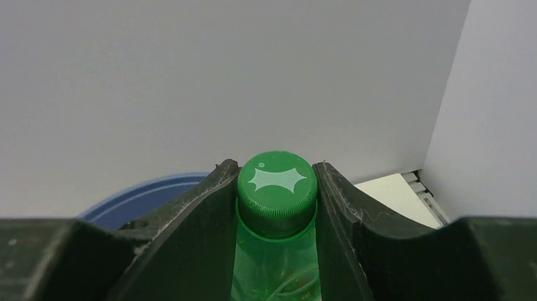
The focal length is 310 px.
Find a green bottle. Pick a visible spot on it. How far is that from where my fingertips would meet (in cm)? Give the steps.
Where the fingertips would meet: pixel (276, 168), depth ≈ 14.9 cm
Green bottle: pixel (275, 270), depth ≈ 12.2 cm
Forward = object depth − fingertip depth = 12.2 − 14.9 = -2.7 cm
Right of the fingertips ≈ 0.0 cm
Down from the fingertips ≈ 3.8 cm
Distance = √(forward² + right² + down²) = √((-2.7)² + 0.0² + 3.8²) = 4.7 cm
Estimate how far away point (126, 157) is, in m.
0.464
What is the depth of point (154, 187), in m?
0.306
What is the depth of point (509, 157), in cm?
44.3
